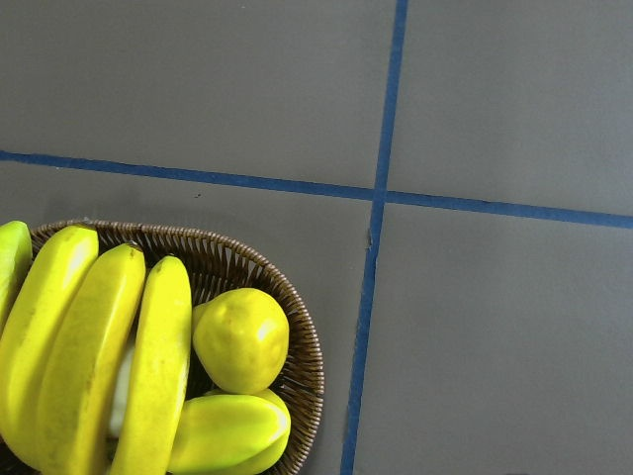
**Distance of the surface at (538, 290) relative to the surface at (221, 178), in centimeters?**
28.3 centimeters.

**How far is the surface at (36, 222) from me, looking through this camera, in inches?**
16.6 inches.

